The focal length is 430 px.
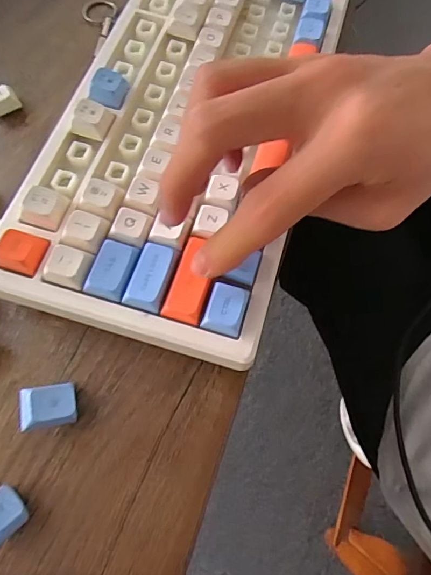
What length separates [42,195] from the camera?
207 mm

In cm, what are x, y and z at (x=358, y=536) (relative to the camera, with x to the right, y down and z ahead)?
(22.5, 38.6, 69.8)

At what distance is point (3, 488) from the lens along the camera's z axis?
0.20 m

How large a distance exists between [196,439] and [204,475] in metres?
0.01

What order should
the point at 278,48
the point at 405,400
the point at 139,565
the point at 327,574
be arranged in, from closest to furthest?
the point at 139,565
the point at 278,48
the point at 405,400
the point at 327,574

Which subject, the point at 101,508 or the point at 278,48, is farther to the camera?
the point at 278,48

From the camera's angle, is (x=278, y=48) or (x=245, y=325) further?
(x=278, y=48)

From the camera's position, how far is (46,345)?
223mm

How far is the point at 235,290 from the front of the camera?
199mm

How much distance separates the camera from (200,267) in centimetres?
18.4

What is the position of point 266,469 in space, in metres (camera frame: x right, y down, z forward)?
(0.104, 0.364, 0.896)

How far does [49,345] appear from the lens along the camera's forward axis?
22.3 centimetres

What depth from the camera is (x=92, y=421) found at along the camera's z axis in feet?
0.69

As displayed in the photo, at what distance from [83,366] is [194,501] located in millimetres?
81

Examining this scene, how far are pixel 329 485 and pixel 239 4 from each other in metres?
0.87

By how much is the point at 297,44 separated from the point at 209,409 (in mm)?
220

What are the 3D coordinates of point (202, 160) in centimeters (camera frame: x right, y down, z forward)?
(-0.5, -4.6, 15.1)

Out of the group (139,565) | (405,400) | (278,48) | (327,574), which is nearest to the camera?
(139,565)

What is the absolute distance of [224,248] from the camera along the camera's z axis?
17.2 cm

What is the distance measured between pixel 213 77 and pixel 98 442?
6.56 inches

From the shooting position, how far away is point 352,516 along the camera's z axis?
0.76 metres

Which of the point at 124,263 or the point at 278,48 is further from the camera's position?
the point at 278,48

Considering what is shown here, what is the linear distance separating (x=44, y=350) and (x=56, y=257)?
0.05 meters
